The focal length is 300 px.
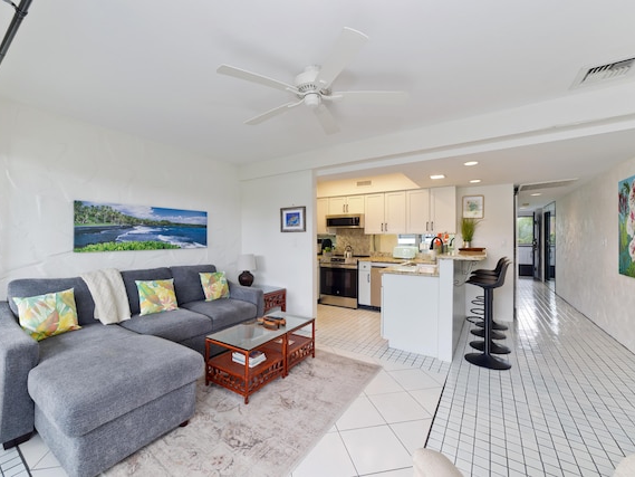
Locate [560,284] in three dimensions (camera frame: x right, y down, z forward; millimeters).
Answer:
(4802, 905, 6229)

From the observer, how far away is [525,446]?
1933mm

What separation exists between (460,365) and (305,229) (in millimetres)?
2397

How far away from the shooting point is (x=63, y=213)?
2.85 meters

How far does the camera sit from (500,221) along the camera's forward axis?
4.64 meters

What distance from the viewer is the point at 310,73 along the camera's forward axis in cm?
200

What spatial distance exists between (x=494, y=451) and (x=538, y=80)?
256 centimetres

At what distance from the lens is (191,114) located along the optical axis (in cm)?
284

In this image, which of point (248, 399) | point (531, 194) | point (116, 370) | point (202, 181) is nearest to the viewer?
point (116, 370)

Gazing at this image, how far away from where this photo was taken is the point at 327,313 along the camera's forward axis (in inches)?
199

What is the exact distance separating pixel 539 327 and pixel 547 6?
3.97 meters

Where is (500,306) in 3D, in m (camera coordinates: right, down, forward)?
(2.67, 1.00, 4.57)

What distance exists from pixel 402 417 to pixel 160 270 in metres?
2.88

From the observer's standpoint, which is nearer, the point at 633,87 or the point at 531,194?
the point at 633,87

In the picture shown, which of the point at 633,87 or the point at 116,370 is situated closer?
the point at 116,370

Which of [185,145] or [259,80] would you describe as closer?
[259,80]

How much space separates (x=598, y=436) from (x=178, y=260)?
13.7ft

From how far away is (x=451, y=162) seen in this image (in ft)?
11.5

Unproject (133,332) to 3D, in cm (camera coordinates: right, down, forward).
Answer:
(-162, 82, 261)

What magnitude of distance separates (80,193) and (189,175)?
130 cm

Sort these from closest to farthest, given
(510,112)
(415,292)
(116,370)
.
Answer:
(116,370), (510,112), (415,292)

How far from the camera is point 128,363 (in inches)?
73.0

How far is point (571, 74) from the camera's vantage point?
2.25 metres
